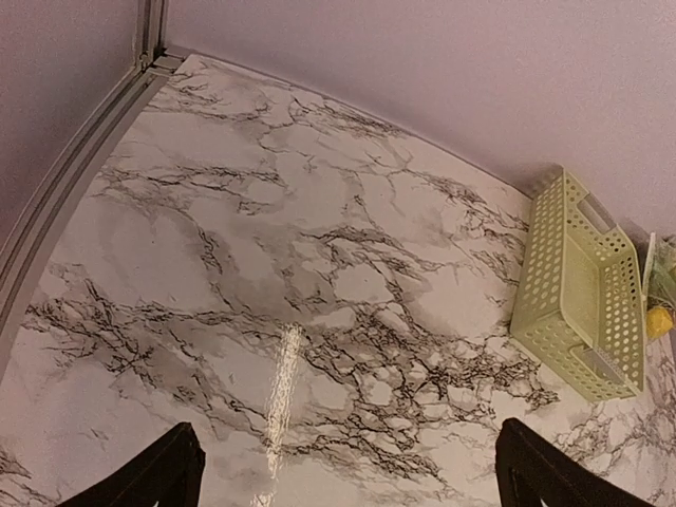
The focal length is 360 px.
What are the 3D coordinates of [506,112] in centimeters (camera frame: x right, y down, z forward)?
(22.3, -20.4, 42.9)

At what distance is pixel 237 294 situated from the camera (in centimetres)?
27.3

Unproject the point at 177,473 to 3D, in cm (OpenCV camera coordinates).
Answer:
(-4.6, 5.8, 7.9)

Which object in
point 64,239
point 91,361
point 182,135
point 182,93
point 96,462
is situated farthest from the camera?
point 182,93

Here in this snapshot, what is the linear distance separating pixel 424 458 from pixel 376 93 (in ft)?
1.40

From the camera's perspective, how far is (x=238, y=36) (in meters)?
0.38

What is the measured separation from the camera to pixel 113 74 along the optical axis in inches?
13.27

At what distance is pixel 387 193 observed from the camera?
0.39 metres

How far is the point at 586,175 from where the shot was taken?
19.17 inches

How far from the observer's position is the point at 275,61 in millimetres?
410

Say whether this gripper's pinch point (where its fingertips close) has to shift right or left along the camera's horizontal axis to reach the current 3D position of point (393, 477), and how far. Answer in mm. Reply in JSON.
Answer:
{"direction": "right", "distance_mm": 39}

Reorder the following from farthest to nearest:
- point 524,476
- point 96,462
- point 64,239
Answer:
point 64,239 → point 96,462 → point 524,476

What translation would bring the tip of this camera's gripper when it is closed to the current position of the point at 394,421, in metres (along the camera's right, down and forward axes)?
(0.041, 0.082, 0.183)

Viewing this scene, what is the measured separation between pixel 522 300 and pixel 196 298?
342mm

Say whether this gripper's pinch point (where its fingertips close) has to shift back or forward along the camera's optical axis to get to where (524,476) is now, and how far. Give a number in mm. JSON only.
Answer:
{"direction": "back", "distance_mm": 18}

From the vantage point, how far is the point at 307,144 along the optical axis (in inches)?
14.72

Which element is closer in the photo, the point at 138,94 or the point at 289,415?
the point at 289,415

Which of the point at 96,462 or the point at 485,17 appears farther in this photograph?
the point at 485,17

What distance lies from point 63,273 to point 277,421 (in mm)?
202

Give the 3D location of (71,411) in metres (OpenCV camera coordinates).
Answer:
(-0.190, 0.105, 0.182)

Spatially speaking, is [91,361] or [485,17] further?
[485,17]

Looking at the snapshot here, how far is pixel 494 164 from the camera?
0.50m

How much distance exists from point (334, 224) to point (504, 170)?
1.077 ft

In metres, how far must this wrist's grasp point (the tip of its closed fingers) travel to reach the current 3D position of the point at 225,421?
0.17

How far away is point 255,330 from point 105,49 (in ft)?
1.19

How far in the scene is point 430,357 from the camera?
1.041ft

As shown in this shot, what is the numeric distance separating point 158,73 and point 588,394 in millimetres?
680
